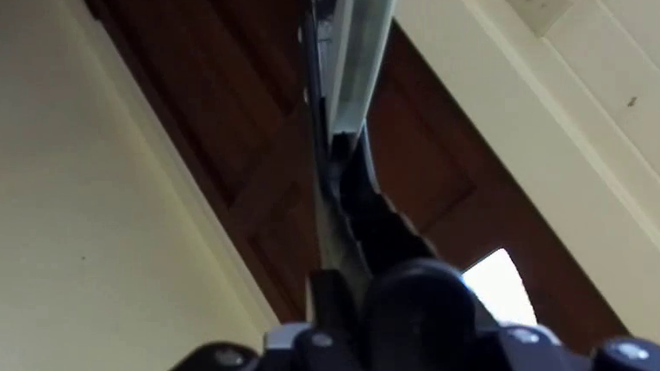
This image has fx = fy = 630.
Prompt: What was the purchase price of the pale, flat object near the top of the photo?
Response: The photo cannot tell.

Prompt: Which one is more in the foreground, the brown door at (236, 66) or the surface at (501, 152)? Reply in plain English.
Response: The nearer one is the surface at (501, 152).

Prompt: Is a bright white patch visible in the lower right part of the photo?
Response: Yes, it is.

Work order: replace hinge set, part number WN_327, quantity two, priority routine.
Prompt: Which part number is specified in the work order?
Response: WN_327

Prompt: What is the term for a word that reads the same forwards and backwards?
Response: Such a word is called a palindrome.

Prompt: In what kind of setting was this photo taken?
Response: Indoors, in a room.

